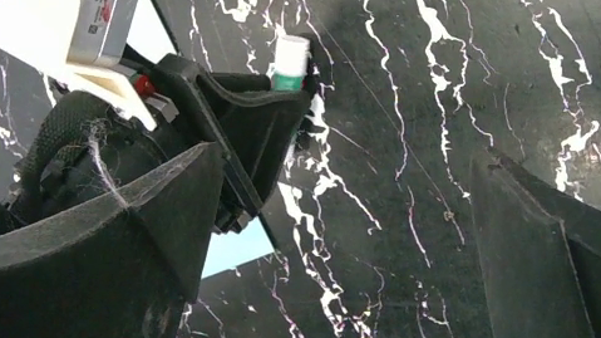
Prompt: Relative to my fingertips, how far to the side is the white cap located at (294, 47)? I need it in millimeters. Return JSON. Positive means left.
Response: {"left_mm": 38}

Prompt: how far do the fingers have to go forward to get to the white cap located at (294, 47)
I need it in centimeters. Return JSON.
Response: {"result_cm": 16.1}

